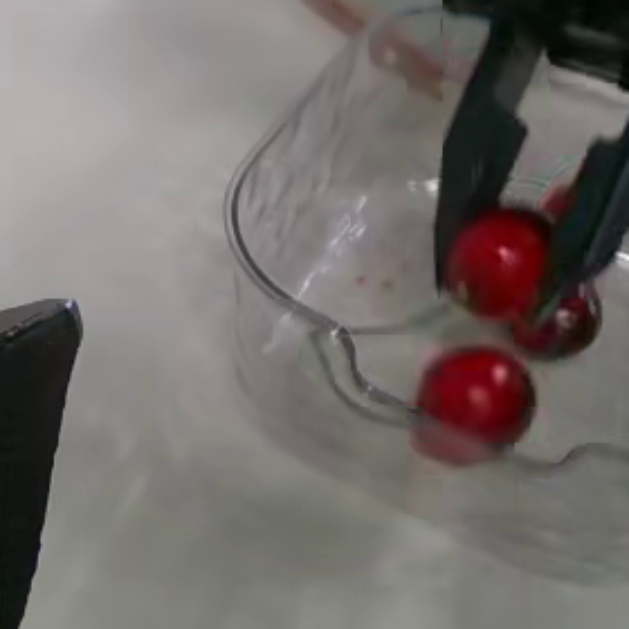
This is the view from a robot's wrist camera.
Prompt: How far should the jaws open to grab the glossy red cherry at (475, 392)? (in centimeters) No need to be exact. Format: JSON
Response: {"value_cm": 3}

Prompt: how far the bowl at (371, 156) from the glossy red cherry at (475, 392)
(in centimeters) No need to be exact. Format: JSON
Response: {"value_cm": 13}

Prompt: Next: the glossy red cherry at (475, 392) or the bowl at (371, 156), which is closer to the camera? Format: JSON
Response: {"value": "glossy red cherry"}

